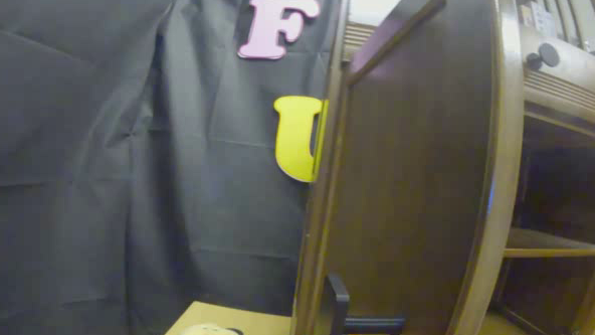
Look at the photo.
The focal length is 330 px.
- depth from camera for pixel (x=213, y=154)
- approximately 1.070 m
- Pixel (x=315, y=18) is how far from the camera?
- approximately 1.149 m
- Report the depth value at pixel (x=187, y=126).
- approximately 1.072 m
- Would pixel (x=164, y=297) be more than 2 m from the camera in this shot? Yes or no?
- no
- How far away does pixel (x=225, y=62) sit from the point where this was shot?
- approximately 1.112 m
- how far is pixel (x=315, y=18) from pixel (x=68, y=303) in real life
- approximately 1.406 m
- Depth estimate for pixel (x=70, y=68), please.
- approximately 0.713 m
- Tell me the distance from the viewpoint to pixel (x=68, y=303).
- approximately 0.676 m
